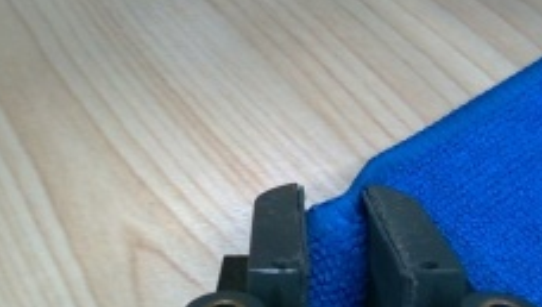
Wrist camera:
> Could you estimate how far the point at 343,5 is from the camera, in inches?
6.3 inches
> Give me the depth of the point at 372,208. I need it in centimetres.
9.2 centimetres
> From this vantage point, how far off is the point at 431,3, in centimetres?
15.9 centimetres
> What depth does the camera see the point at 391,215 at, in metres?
0.088 metres
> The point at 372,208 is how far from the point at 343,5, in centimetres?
8.7 centimetres
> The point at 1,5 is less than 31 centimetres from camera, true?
yes
